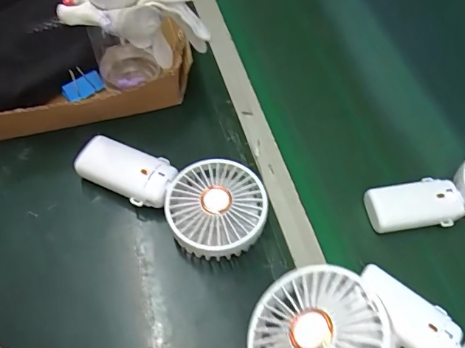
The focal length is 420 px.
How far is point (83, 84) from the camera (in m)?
0.445
